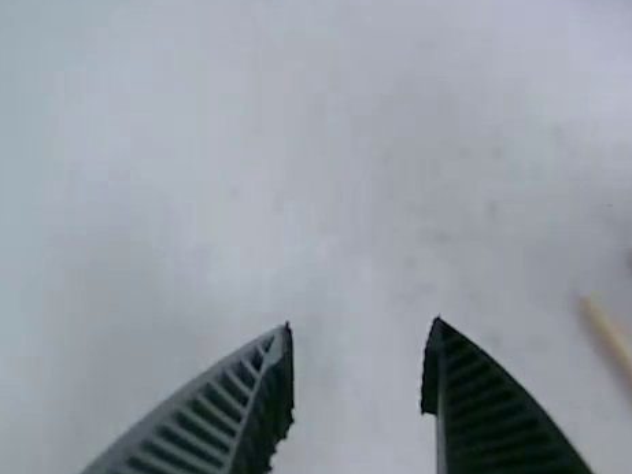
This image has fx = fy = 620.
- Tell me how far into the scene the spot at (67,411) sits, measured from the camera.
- Its depth is about 21.5 centimeters.
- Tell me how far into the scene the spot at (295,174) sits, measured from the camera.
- Its depth is about 24.0 centimeters.
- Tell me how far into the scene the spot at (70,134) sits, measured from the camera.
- Its depth is about 27.4 centimeters.
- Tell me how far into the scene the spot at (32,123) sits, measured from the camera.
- Its depth is about 28.3 centimeters.
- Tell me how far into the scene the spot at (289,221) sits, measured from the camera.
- Its depth is about 23.1 centimeters.
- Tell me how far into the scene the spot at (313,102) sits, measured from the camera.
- Its depth is about 25.5 centimeters.
